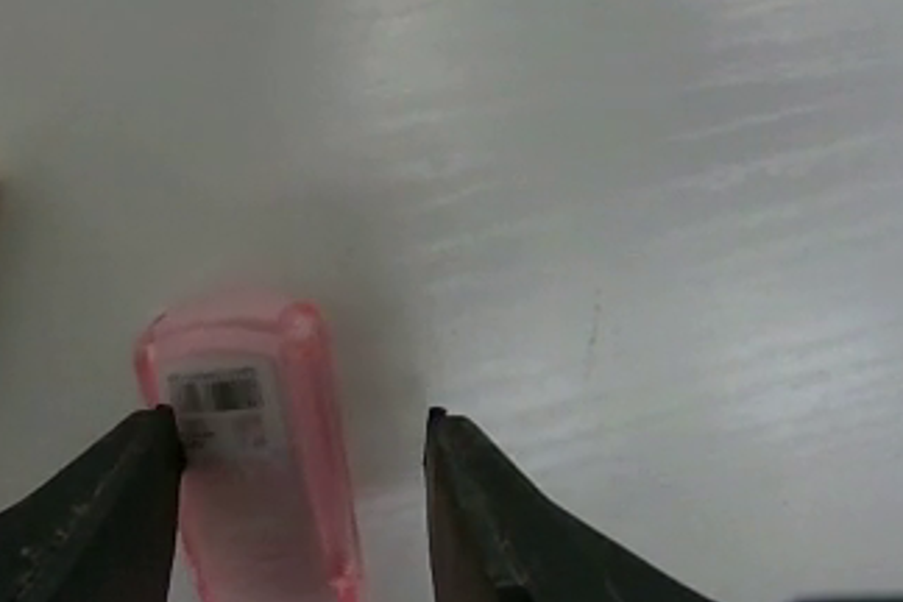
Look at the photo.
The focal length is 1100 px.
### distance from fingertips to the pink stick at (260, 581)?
2.2 cm.

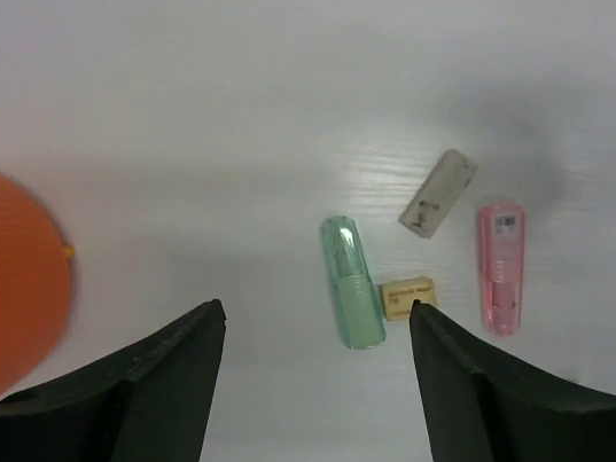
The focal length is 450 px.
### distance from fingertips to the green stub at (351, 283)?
13.1 cm.

